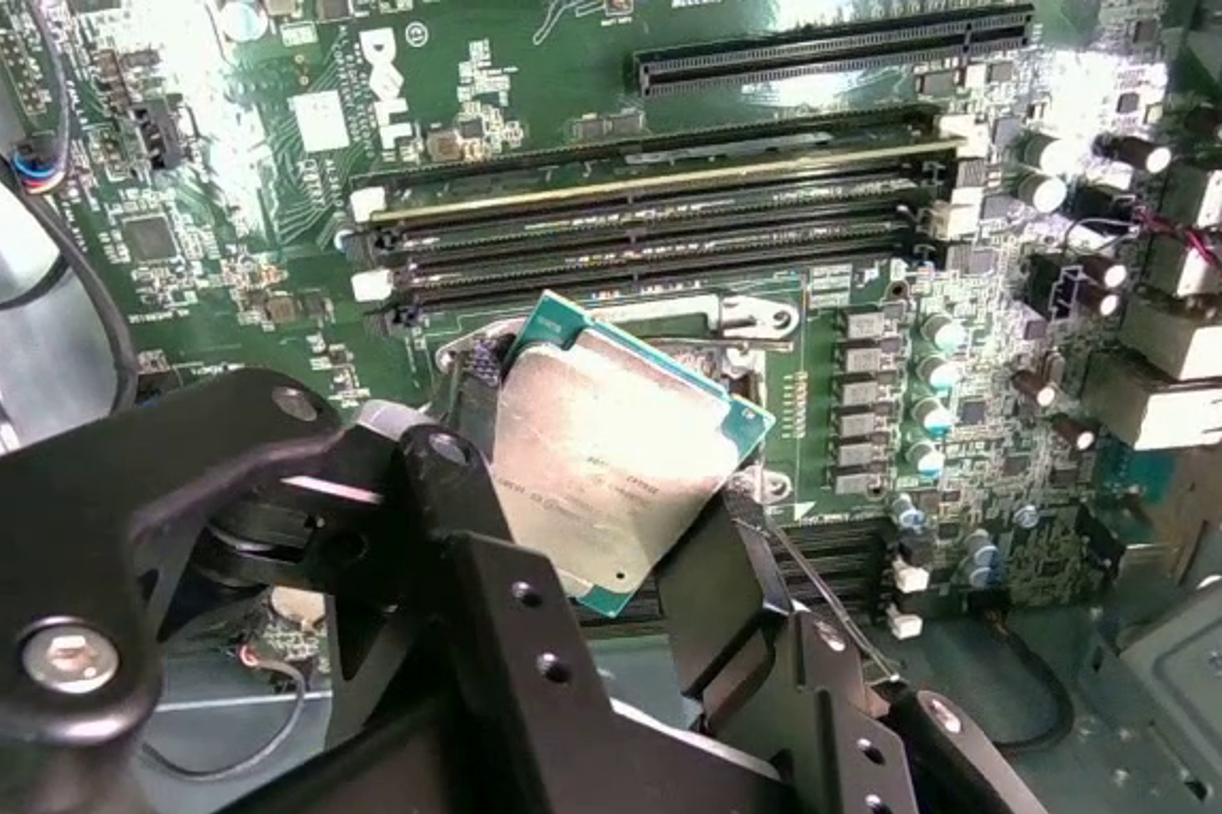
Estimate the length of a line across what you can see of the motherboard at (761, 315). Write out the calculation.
Real span: about 28.8 cm
Opposite edges: (128, 315), (1203, 315)
Span in the image = 1203 - 128 = 1075 px
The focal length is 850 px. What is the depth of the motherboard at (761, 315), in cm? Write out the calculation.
Distance from the camera = focal length * real span / span in the image = 850 * 28.8 / 1075 = 22.8 cm
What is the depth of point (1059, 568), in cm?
28.5
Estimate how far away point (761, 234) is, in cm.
22.2
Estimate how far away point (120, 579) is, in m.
0.07
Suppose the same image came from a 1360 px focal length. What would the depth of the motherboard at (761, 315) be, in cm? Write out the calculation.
Distance from the camera = focal length * real span / span in the image = 1360 * 28.8 / 1075 = 36.4 cm
